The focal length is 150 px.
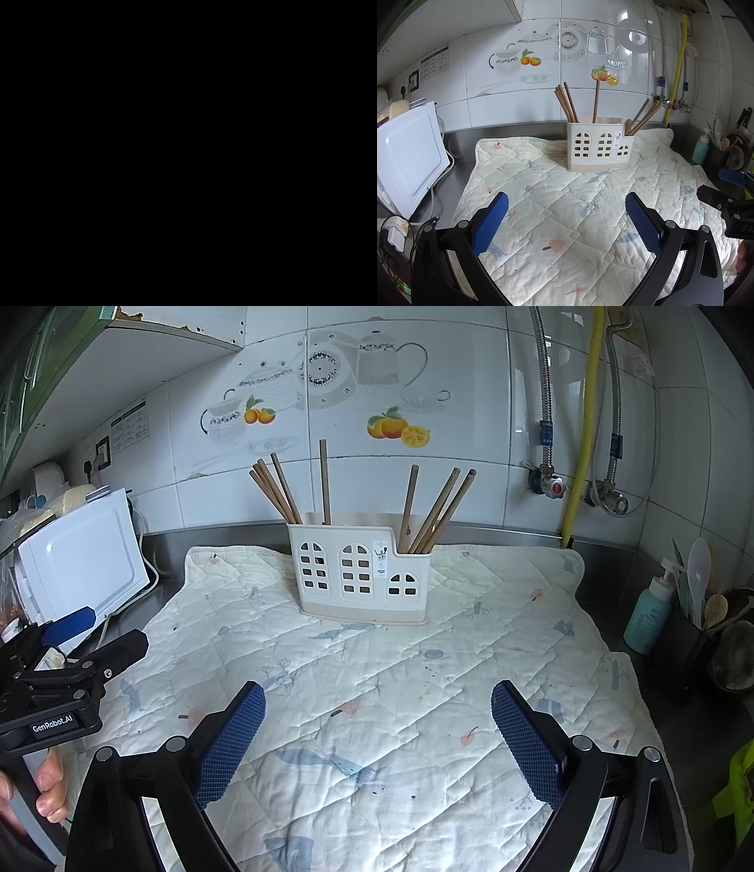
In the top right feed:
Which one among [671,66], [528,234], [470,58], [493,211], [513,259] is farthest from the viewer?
[671,66]

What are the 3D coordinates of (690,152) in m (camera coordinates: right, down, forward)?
(0.599, 0.002, 0.510)

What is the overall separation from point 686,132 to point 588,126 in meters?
0.57

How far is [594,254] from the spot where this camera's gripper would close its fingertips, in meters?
0.15

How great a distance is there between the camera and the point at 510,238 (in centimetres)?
21.4

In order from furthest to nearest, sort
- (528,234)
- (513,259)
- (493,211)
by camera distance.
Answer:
(528,234) → (513,259) → (493,211)

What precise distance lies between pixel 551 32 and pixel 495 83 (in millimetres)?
242

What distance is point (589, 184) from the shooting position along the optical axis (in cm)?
35.8

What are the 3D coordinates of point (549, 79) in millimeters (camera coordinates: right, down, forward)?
(-55, -224, 411)

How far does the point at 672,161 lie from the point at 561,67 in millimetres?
514

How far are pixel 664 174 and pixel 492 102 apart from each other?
1.969ft

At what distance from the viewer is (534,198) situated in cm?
31.3

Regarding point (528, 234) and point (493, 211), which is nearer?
point (493, 211)

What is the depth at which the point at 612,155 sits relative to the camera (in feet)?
1.30

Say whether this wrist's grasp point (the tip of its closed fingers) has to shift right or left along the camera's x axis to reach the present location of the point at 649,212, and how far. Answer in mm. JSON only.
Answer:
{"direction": "right", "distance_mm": 50}

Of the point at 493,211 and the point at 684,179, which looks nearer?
the point at 493,211

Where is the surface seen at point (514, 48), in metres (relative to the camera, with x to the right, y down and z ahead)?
(-0.163, -0.321, 0.344)

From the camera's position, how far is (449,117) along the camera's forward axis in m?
0.41

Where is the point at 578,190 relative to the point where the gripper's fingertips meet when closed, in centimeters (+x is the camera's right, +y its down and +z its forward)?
(2.7, 5.7, 20.7)

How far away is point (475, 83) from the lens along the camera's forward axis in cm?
37.3

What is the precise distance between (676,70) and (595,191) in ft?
1.80

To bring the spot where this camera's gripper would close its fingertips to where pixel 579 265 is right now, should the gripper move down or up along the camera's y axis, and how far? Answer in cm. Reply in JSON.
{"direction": "down", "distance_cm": 14.2}

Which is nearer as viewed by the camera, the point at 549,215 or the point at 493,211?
the point at 493,211

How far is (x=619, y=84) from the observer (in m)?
0.44

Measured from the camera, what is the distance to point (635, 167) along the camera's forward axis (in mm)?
423

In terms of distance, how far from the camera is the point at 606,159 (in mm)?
398

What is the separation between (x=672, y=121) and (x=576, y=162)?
500mm
